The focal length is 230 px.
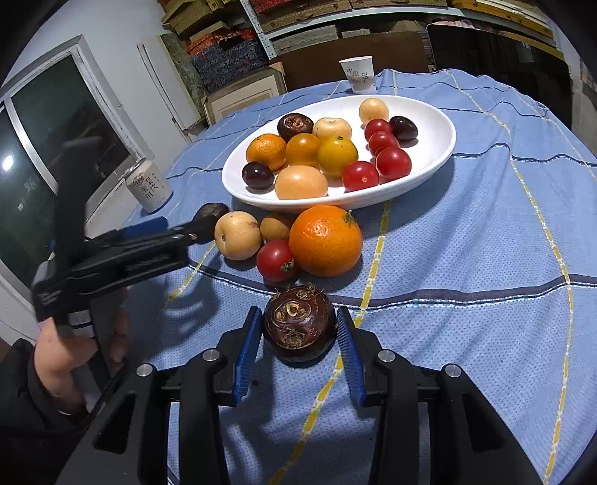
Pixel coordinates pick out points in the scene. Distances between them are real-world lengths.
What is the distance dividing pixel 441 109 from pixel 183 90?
5.429 ft

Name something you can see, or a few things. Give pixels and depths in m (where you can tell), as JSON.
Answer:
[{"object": "red tomato", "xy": [275, 260], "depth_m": 0.146}, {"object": "dark water chestnut", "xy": [299, 323]}, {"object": "white oval plate", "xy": [429, 157], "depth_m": 0.175}, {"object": "pale fruit", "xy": [238, 234], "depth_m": 0.163}, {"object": "checked tablecloth", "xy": [466, 261], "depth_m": 0.118}]

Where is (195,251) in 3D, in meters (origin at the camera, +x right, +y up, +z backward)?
(-0.108, 0.003, -0.221)

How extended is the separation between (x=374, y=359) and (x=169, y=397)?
3.00 inches

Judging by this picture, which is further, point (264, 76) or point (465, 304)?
point (264, 76)

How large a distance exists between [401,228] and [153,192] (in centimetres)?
37.5

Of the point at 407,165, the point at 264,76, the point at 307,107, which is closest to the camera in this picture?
the point at 407,165

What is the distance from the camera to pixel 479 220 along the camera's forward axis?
12.9 centimetres

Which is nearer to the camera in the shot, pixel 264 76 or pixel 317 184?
pixel 317 184

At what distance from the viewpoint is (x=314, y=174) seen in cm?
16.4

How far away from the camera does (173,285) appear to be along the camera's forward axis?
0.642 feet

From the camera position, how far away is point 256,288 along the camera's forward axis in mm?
166

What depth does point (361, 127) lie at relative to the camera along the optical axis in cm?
25.7

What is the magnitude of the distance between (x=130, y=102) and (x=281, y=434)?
1.623m

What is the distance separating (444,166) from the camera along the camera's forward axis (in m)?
0.175

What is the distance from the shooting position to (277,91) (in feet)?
3.623

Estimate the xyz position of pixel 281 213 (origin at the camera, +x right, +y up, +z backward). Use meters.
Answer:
(-0.014, 0.031, -0.171)

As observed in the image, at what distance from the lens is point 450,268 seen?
0.118 metres
